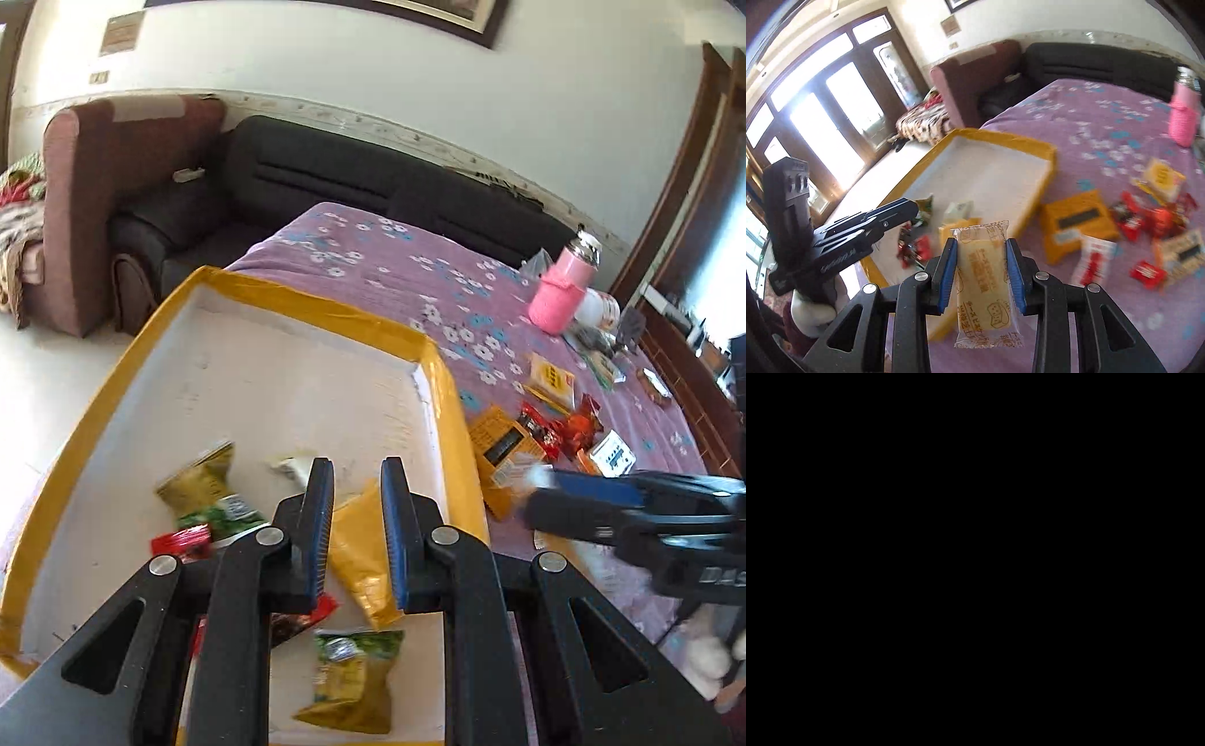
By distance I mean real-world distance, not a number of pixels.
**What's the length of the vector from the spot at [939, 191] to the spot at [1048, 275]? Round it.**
around 27 cm

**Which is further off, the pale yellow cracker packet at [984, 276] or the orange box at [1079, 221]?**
the orange box

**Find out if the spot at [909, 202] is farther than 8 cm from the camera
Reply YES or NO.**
YES

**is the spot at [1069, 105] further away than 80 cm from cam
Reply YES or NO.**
NO

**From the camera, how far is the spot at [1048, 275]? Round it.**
around 8 cm

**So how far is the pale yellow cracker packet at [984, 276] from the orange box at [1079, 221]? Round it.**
around 14 cm

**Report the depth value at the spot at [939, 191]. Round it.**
around 31 cm

